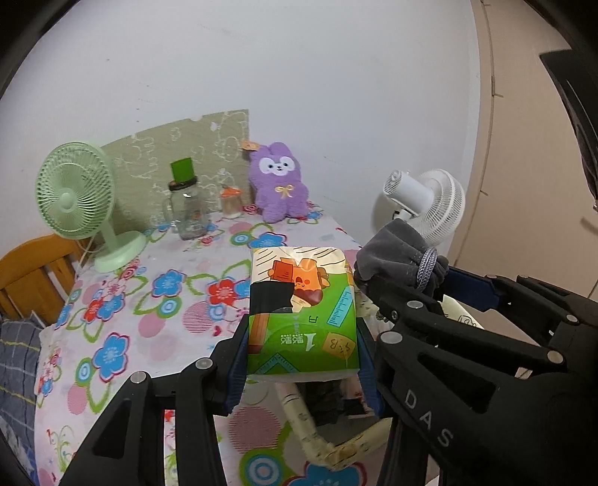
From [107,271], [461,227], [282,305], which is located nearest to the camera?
[282,305]

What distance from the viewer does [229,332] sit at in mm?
300

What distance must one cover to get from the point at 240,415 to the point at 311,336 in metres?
0.187

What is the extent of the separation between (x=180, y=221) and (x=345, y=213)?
1.829 feet

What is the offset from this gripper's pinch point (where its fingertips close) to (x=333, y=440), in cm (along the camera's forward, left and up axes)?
(3.7, -3.1, -13.5)

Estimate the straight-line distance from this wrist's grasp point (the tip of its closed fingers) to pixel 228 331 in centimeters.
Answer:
20.9

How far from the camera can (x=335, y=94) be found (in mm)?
546

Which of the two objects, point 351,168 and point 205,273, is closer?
point 205,273

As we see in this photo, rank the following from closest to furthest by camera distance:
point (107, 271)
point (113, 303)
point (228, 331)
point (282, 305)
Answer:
1. point (282, 305)
2. point (228, 331)
3. point (113, 303)
4. point (107, 271)

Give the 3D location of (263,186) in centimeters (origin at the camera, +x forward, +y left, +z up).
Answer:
(53.4, 9.2, 18.2)

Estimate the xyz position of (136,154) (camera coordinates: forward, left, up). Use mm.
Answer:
(447, 441, 285)

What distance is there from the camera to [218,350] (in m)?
0.086

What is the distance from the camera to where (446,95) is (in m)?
0.629

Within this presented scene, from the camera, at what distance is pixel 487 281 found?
0.094m

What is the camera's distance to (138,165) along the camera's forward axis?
467 millimetres

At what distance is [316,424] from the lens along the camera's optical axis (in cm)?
15.9

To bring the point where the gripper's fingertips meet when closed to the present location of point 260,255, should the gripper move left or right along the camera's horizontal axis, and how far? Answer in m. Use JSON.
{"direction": "left", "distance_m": 0.022}

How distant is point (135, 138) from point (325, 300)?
0.642 metres

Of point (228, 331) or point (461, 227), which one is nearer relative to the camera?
point (228, 331)

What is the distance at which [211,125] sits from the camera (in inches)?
19.42

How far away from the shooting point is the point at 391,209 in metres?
0.876

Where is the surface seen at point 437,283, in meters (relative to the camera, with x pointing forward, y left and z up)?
(0.113, -0.077, -0.012)

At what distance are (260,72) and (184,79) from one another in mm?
201

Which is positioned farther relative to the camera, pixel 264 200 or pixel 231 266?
pixel 264 200

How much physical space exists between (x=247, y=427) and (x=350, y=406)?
0.112 m

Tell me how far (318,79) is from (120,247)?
2.313 ft

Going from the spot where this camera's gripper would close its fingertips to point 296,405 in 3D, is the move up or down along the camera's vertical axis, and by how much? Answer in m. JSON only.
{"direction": "down", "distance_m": 0.064}
